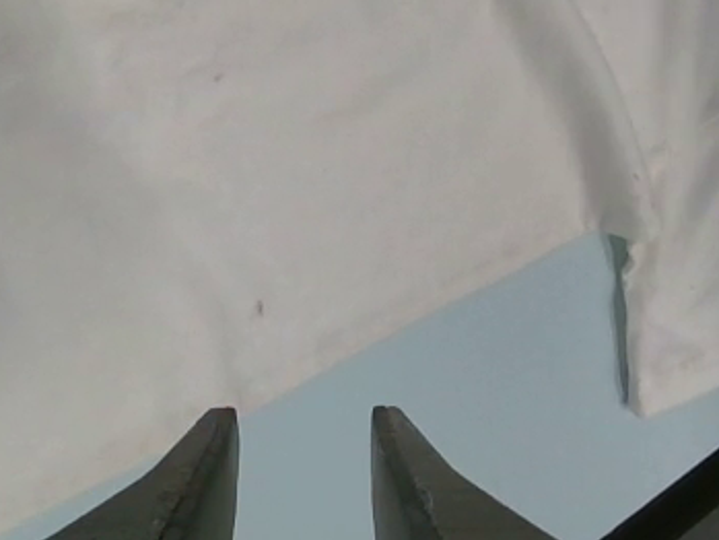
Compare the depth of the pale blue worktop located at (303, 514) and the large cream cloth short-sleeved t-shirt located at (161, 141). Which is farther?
The pale blue worktop.

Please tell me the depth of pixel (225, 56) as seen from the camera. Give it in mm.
244 millimetres.

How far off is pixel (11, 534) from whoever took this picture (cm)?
24 centimetres.

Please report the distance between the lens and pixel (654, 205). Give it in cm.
35 centimetres.

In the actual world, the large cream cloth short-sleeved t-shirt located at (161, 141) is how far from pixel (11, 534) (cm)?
13 centimetres.

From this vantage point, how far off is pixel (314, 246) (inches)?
11 inches.

